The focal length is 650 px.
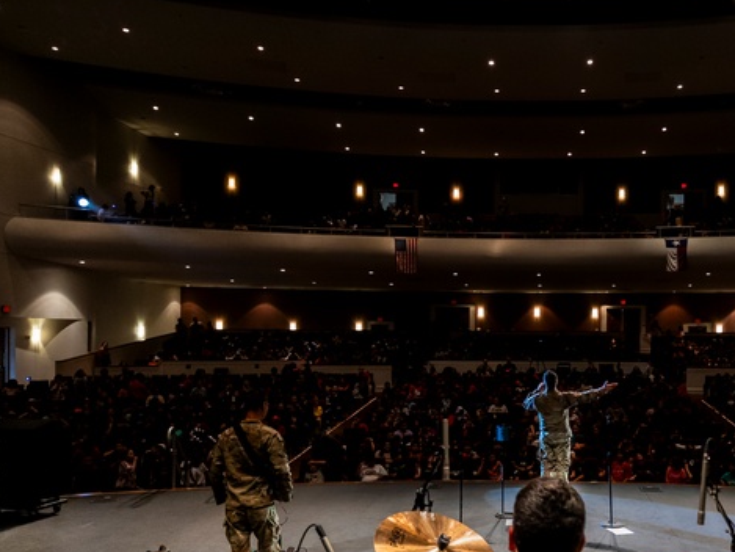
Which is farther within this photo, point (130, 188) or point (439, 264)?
point (130, 188)

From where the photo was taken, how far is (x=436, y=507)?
25.7ft

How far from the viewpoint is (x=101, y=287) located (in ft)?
73.9

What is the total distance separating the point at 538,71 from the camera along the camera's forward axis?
17.0 metres

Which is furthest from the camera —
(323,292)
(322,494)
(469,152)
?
(323,292)

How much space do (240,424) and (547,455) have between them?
11.7 feet

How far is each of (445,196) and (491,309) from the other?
193 inches

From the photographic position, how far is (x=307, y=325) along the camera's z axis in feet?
90.4

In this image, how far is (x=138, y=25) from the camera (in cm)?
1659

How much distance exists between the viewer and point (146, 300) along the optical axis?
25.4 meters

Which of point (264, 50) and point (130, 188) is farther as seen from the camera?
point (130, 188)

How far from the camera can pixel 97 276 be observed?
22432 millimetres

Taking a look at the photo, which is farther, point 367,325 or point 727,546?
point 367,325

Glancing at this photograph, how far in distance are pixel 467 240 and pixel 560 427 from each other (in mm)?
12575

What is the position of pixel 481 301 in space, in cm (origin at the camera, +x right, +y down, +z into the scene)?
(480, 110, 2660)

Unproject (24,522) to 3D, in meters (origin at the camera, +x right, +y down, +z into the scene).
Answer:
(-3.85, 2.94, 8.63)

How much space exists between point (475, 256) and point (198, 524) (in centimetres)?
1281

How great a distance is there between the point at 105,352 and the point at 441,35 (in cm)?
1300

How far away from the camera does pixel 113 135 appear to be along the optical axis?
76.2ft

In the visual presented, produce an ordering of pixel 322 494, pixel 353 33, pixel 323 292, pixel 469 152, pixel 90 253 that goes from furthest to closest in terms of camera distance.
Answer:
pixel 323 292 > pixel 469 152 > pixel 90 253 > pixel 353 33 > pixel 322 494

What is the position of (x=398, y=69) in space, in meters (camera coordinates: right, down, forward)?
(1.00, -5.29, 17.84)

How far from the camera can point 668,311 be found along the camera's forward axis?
79.9ft

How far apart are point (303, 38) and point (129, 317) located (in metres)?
12.1
